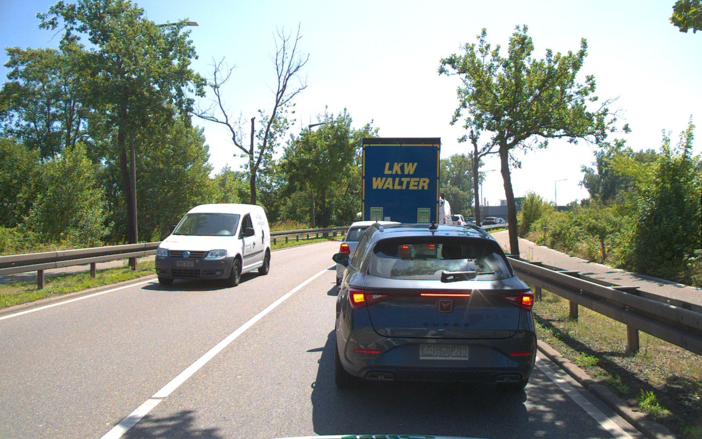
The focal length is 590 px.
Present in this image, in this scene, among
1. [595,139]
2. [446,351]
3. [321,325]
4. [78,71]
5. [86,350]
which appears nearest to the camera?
[446,351]

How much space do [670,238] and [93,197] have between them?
1010 inches

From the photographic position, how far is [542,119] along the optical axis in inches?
586

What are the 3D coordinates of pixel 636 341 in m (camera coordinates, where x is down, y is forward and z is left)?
(1.30, 6.41, -3.04)

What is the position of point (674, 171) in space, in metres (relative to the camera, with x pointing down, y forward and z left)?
(-0.99, 13.75, -7.39)

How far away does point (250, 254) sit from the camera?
14046mm

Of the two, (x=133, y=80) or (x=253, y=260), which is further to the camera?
(x=133, y=80)

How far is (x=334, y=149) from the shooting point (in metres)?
39.6

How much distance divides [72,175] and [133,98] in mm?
9601

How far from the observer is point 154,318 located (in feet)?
29.1

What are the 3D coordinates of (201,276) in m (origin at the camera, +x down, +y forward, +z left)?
(1.29, 13.20, 3.47)

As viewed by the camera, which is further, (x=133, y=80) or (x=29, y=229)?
(x=29, y=229)

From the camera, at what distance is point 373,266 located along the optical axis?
15.9ft

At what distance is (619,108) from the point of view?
15.1m

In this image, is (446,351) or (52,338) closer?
(446,351)

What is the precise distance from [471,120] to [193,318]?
10164 mm

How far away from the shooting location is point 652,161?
14.4m

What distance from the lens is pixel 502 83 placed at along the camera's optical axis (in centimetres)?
1496

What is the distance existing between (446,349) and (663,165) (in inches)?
465

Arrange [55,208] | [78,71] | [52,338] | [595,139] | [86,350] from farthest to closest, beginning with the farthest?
[55,208], [78,71], [595,139], [52,338], [86,350]

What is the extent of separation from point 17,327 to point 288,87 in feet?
73.5

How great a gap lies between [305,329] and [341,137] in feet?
107

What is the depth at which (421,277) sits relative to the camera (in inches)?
183
